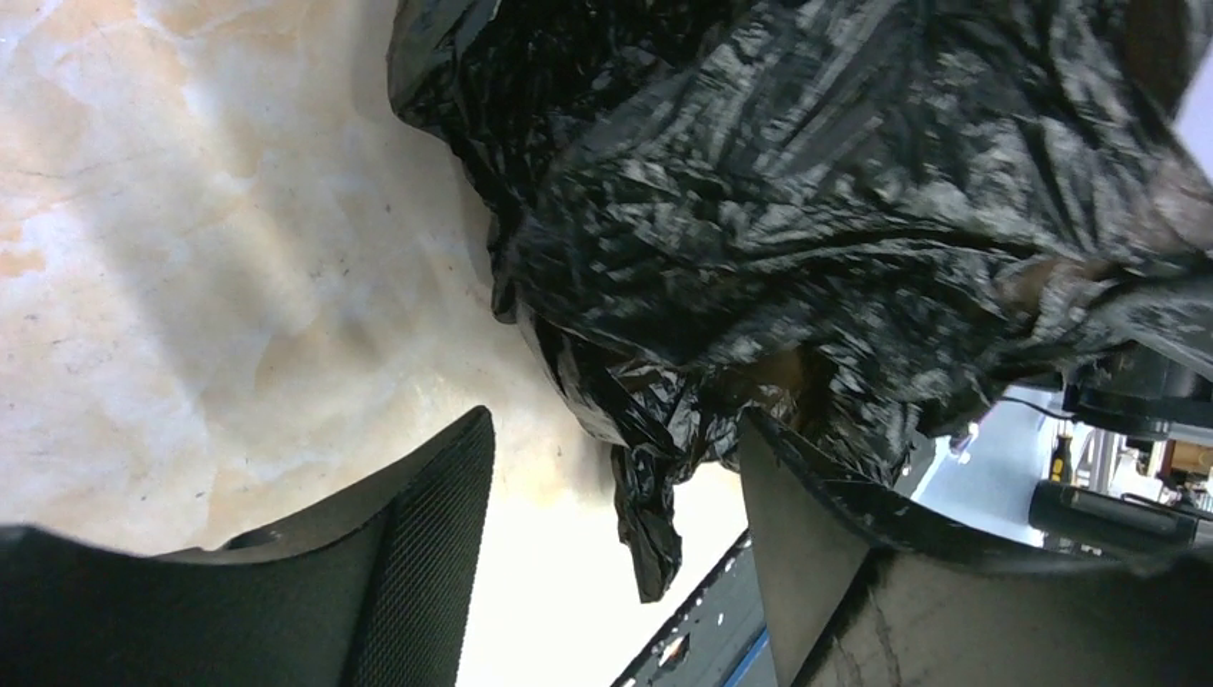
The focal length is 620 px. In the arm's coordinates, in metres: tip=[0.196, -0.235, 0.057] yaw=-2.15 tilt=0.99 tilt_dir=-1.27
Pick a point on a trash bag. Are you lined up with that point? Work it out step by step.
Trash bag: pixel (870, 186)
Going straight down, the gripper lands at: (504, 389)
Error right in the picture ≈ 0.002 m
Error up in the picture ≈ 0.053 m
Picture right, in the arm's axes = (cos(yaw), sin(yaw)) = (cos(-2.15), sin(-2.15)) = (-0.547, -0.837)
Picture up, in the arm's axes = (-sin(yaw), cos(yaw)) = (0.837, -0.547)
Move = error right * picture right + error up * picture up = 0.002 * (-0.547, -0.837) + 0.053 * (0.837, -0.547) = (0.043, -0.031) m
Target = tip + move = (0.196, -0.235) + (0.043, -0.031) = (0.239, -0.266) m
Distance to move = sqrt(0.043^2 + (-0.031)^2) = 0.053 m
Lined up (within 0.02 m)? 0.053 >= 0.02, so no
